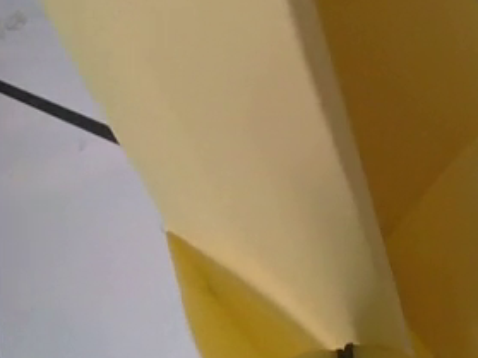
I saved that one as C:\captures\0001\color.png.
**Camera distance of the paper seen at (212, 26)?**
Roughly 99 millimeters.

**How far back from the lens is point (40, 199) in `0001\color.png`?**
Roughly 209 millimeters.

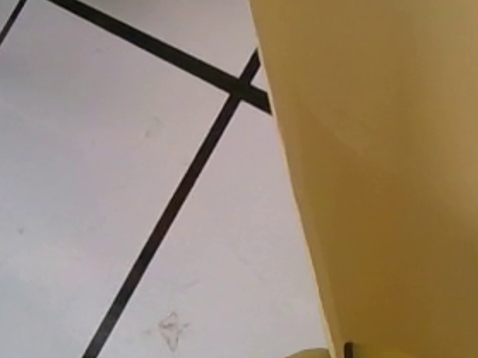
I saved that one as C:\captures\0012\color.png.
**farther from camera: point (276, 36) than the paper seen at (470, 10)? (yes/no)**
Yes.

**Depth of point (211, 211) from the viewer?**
Roughly 145 millimeters.

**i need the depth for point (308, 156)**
Roughly 131 millimeters.

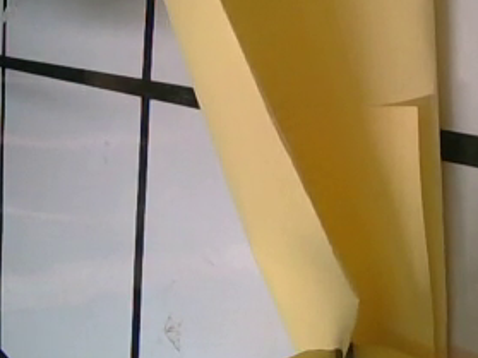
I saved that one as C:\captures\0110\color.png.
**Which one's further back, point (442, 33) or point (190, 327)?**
Point (190, 327).

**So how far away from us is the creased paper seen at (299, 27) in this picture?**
Roughly 100 millimeters.

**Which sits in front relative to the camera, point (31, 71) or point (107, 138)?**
Point (107, 138).

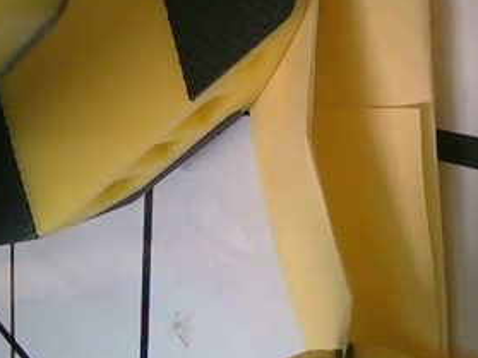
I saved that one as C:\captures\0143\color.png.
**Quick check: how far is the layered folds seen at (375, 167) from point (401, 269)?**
Roughly 14 millimeters.

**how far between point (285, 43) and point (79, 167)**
Roughly 35 millimeters.

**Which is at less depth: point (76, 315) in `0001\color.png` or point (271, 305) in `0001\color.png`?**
Point (271, 305) in `0001\color.png`.

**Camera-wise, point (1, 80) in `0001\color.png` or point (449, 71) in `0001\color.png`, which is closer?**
Point (449, 71) in `0001\color.png`.

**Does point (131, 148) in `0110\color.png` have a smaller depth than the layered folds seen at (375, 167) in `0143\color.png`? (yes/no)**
No.

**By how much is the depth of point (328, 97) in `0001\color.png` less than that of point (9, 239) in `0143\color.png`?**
28 millimeters.

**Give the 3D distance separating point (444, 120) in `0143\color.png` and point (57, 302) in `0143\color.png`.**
Roughly 156 millimeters.

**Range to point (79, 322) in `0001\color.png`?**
Roughly 210 millimeters.

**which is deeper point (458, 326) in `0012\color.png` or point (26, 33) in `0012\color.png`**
Point (26, 33) in `0012\color.png`.

